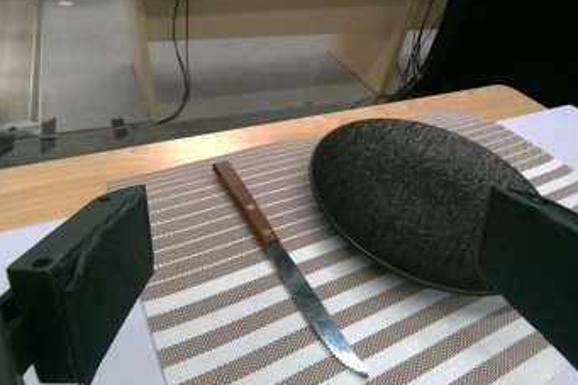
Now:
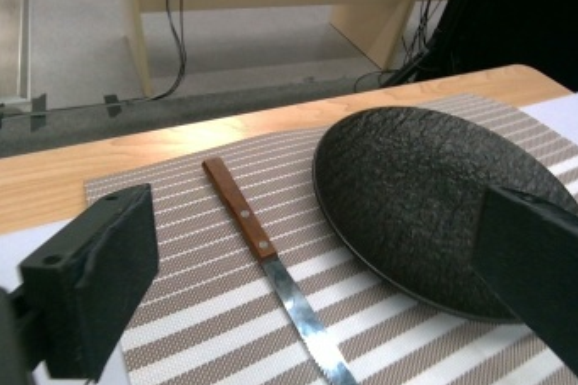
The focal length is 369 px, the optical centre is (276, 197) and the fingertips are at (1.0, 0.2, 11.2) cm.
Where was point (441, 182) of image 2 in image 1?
[424, 182]
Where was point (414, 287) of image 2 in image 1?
[400, 267]
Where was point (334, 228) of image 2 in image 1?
[330, 219]
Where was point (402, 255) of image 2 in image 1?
[388, 241]
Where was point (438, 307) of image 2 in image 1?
[426, 284]
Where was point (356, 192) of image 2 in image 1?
[348, 190]
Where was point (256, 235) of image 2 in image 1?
[262, 224]
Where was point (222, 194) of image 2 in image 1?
[231, 191]
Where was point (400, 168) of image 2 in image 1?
[388, 171]
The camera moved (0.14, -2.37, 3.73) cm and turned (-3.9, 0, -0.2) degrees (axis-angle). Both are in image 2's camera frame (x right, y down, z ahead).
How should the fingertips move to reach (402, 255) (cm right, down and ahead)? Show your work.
Match in image 1: (388, 241)
Lens distortion: small
With the camera's turn undone = (388, 241) rotated by (3.9, 0, 0.2) degrees = (387, 216)
Disparity in y = 216 − 255 = -39 px
Pixels from centre = 216 − 197 = 19 px
Depth = (focal length × move down − pixels from centre × move ahead) / disparity = (369 × (-2.37) − 19 × 3.73) / (-39) = (-874.53 − 70.87) / (-39) = -945.4 / (-39) = 24.2 cm
Right of the camera = (x − centre x) × depth / focal length = (402 − 276) × 24.2 / 369 = 8.3 cm
Down from the camera = (y − centre y) × depth / focal length = (255 − 197) × 24.2 / 369 = 3.8 cm
From the fingertips = (right, down, depth) − fingertips = (8.3, 3.8, 24.2) − (1.0, 0.2, 11.2) = (7.3, 3.6, 13.0) cm
Would closing now pinch that exact spot? no
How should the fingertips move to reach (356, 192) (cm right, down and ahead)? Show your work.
Match in image 1: (348, 190)
Lens distortion: small
With the camera's turn undone = (348, 190) rotated by (3.9, 0, 0.2) degrees = (348, 165)
Disparity in y = 165 − 192 = -27 px
Pixels from centre = 165 − 197 = -32 px
Depth = (focal length × move down − pixels from centre × move ahead) / disparity = (369 × (-2.37) − (-32) × 3.73) / (-27) = (-874.53 − (-119.36)) / (-27) = -755.17 / (-27) = 28.0 cm
Right of the camera = (x − centre x) × depth / focal length = (356 − 276) × 28.0 / 369 = 6.1 cm
Down from the camera = (y − centre y) × depth / focal length = (192 − 197) × 28.0 / 369 = -0.4 cm
From the fingertips = (right, down, depth) − fingertips = (6.1, -0.4, 28.0) − (1.0, 0.2, 11.2) = (5.1, -0.6, 16.8) cm
Would closing now pinch that exact spot? no
